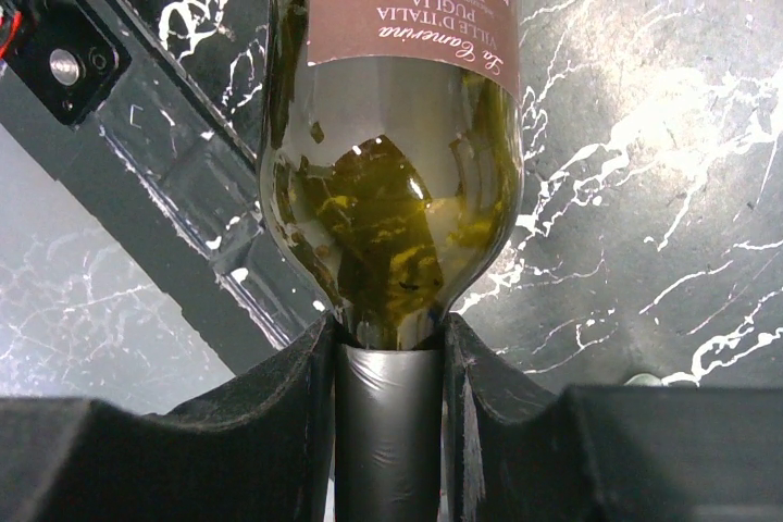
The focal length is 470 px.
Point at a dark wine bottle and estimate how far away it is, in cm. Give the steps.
Position in the image: (390, 154)
Endpoints: (377, 349), (399, 55)
Apparent span = √((399 - 377)² + (349 - 55)²) = 295 px
True span ≈ 6.9 cm
Depth = focal length × true span / apparent span = 470 × 6.9 / 295 = 11.0 cm
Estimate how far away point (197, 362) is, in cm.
35.8
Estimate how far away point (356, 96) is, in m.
0.10
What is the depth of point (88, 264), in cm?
34.8
